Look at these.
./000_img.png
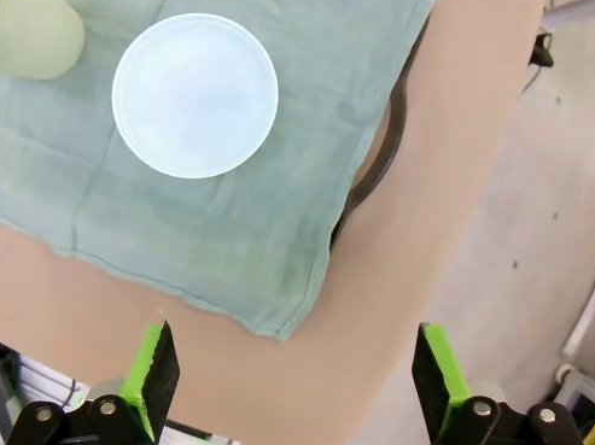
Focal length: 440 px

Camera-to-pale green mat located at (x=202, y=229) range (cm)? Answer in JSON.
{"estimate_cm": 34.1}
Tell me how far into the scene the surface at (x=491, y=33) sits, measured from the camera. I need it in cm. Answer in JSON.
{"estimate_cm": 35.5}
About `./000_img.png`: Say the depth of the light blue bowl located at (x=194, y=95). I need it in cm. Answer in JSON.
{"estimate_cm": 28.6}
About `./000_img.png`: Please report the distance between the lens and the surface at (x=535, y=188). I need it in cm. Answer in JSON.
{"estimate_cm": 137.9}
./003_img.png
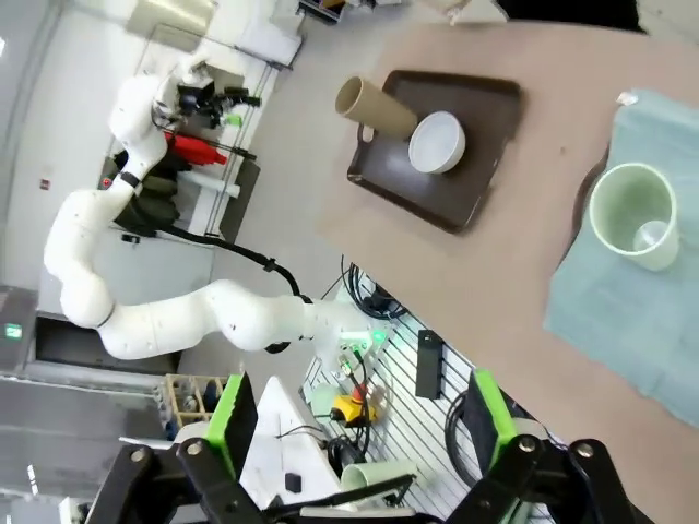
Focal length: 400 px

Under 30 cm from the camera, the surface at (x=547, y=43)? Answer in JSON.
{"estimate": false}
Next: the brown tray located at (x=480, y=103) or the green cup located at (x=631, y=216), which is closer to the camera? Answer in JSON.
{"estimate": "green cup"}
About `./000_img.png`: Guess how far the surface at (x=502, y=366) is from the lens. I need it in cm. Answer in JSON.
{"estimate_cm": 149.0}
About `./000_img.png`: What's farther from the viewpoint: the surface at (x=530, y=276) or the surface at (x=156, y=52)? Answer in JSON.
{"estimate": "surface at (x=530, y=276)"}
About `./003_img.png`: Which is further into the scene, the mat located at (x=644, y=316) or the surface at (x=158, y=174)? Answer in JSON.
{"estimate": "surface at (x=158, y=174)"}
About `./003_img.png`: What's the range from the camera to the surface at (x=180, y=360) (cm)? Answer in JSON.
{"estimate_cm": 495.4}
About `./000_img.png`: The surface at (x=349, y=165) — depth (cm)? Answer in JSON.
{"estimate_cm": 34.8}
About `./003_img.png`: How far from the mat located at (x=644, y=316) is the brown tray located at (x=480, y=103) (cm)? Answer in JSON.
{"estimate_cm": 46.3}
